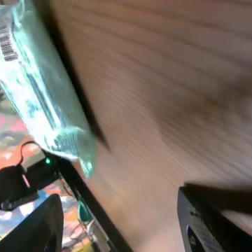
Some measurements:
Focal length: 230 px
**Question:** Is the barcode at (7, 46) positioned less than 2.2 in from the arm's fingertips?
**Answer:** no

